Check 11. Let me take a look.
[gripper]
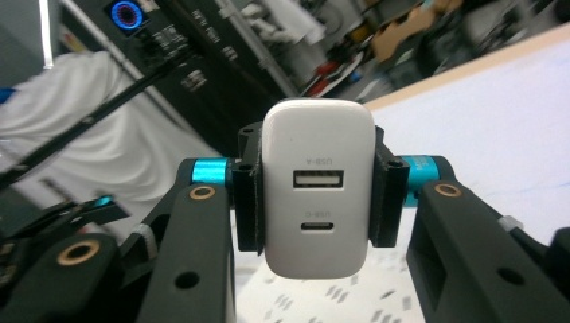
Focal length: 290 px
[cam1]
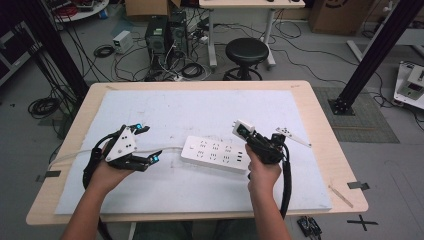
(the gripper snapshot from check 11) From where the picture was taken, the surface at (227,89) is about 199.8 cm away.
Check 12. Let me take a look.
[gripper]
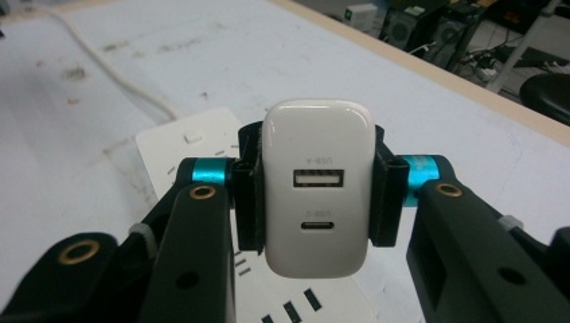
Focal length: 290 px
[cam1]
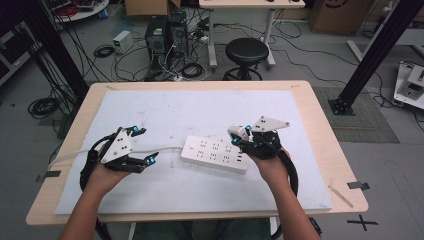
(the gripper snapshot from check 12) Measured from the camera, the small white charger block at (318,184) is 8.9 cm away.
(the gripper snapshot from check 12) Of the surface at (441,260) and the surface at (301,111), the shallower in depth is the surface at (441,260).
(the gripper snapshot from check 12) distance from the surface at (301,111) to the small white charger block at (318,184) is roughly 2.3 cm
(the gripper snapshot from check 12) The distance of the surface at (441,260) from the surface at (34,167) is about 31.7 cm.
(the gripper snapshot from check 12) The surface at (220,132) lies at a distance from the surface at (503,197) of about 26.3 cm.
